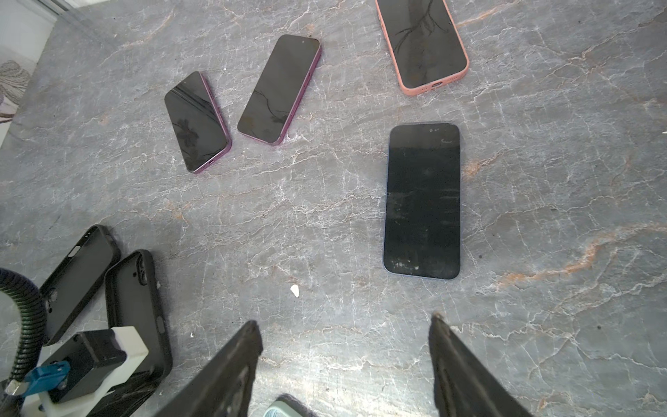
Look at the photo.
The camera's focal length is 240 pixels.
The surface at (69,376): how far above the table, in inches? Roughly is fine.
5

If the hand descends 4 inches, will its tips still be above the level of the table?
Yes

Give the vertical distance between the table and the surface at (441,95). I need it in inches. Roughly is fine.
0

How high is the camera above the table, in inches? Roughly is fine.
10

